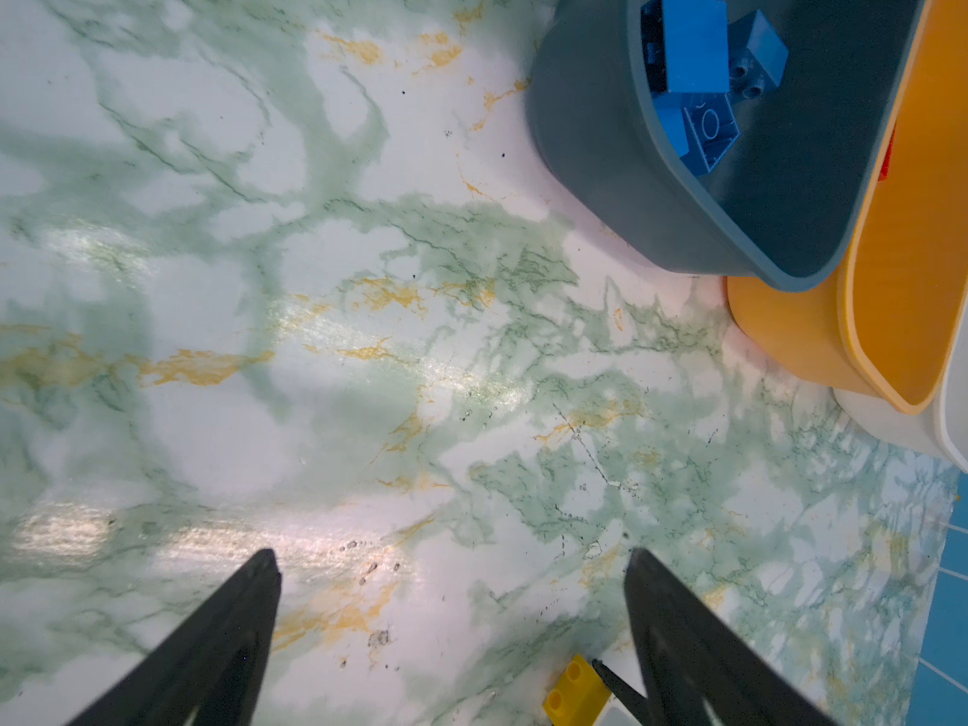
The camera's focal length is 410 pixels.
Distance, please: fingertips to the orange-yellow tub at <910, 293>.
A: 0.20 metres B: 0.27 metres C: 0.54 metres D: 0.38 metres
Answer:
D: 0.38 metres
